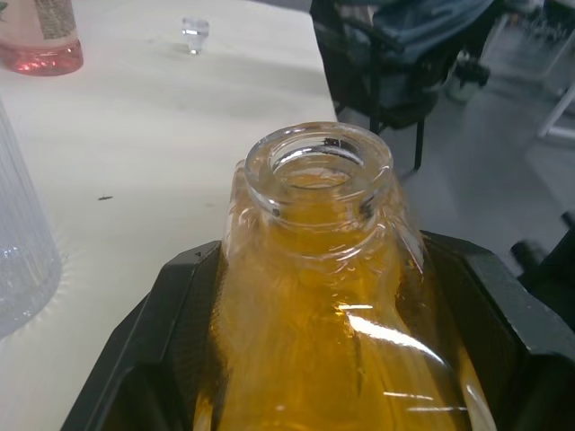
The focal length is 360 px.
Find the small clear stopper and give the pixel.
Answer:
(194, 30)

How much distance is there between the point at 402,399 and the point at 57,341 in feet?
0.488

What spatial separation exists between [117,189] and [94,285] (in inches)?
2.78

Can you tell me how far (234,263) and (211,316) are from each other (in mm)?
13

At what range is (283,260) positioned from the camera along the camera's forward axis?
76 millimetres

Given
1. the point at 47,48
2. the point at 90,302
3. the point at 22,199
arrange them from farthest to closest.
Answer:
the point at 47,48 → the point at 90,302 → the point at 22,199

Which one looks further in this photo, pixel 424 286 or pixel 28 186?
pixel 28 186

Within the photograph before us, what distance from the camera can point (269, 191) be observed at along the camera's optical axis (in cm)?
8.2

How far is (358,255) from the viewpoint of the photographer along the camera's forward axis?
0.076 m

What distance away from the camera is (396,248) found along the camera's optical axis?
0.263 ft

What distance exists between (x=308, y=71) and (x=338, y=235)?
14.92 inches

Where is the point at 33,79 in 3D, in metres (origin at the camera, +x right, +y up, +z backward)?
(-0.209, 0.112, -0.288)

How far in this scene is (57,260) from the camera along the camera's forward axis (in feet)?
0.550

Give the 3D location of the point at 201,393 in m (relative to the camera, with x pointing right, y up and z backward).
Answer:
(-0.016, -0.033, -0.065)

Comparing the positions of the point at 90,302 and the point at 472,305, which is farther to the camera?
the point at 90,302

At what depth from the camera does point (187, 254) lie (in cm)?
8.0

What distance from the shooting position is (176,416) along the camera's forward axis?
0.060 m

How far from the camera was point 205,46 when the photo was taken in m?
0.409
